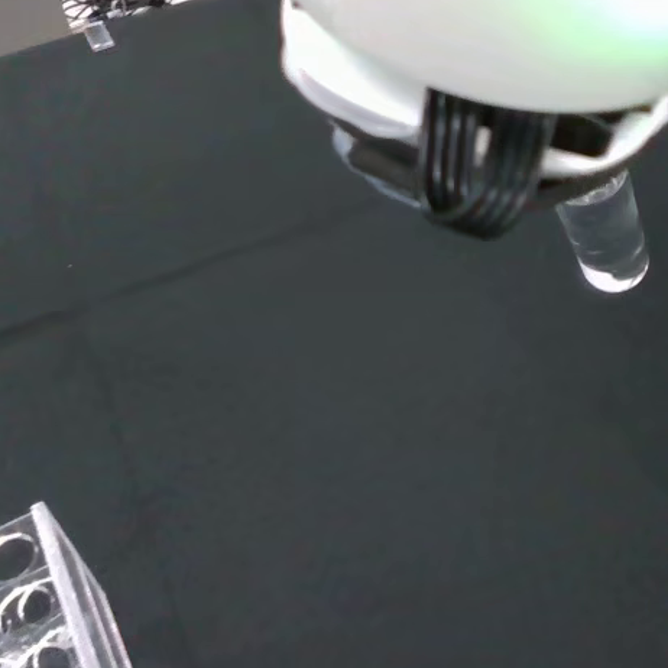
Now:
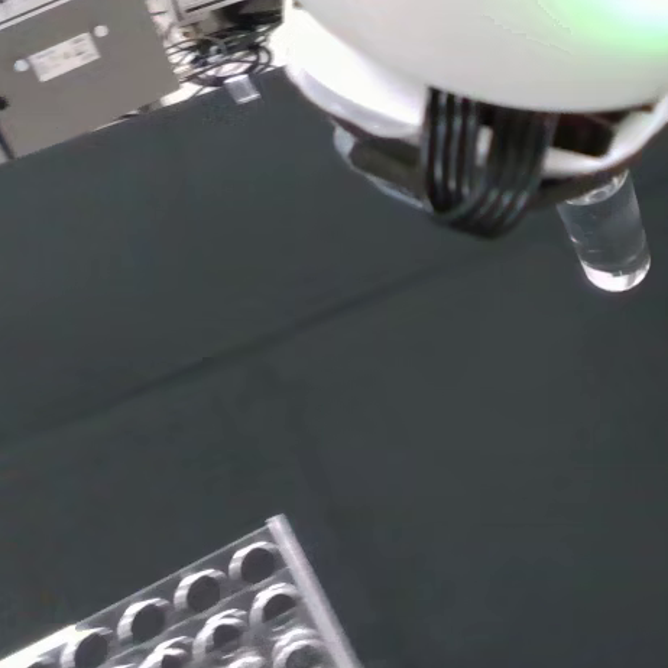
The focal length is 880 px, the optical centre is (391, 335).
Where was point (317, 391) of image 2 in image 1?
[134, 365]
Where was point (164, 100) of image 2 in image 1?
hidden
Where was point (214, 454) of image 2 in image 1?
[11, 432]
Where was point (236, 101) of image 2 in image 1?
[93, 48]
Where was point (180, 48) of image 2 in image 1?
[78, 1]
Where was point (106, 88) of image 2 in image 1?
out of view
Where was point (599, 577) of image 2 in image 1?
[407, 568]
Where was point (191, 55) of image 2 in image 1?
[89, 9]
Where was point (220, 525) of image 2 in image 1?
[7, 510]
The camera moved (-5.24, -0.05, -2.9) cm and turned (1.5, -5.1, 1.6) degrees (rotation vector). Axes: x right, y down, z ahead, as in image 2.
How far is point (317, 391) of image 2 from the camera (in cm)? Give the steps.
Match in image 1: (134, 365)
Lens distortion: small
With the camera's turn undone = (134, 365) rotated by (-1.5, 5.1, -1.6) degrees = (218, 393)
Shift in x = 218 - 317 = -99 px
Pixels from centre = 218 - 391 = -173 px
Depth = (focal length · move right - pixels from centre · move ahead) / shift = (880 · (-5.24) - (-173) · (-2.9)) / (-99) = (-4611.2 - 501.7) / (-99) = -5112.9 / (-99) = 51.6 cm
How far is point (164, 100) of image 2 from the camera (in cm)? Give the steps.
Match in image 1: hidden, so can't triangulate
Depth ≈ 212.5 cm
